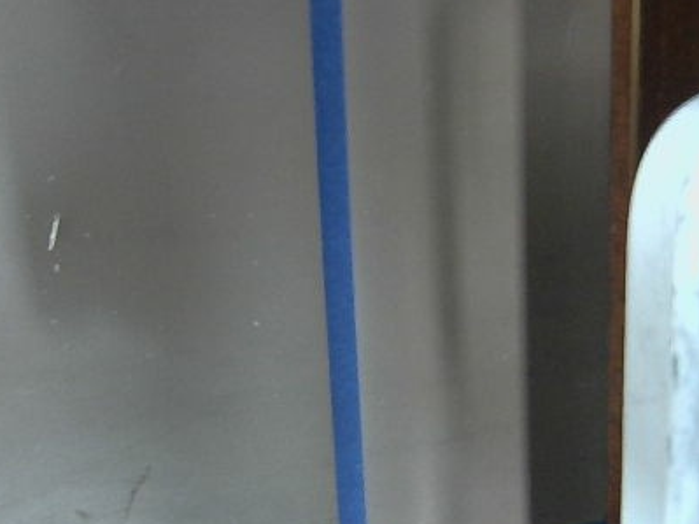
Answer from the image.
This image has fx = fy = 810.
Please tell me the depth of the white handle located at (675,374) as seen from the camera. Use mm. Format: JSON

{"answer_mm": 118}

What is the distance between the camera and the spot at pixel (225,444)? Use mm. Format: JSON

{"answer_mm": 264}

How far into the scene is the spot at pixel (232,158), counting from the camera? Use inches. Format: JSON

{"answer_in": 9.7}

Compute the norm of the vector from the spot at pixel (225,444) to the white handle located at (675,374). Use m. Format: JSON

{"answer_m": 0.176}

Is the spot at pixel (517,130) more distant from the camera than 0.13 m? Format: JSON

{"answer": true}

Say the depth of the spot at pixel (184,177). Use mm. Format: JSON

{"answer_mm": 243}

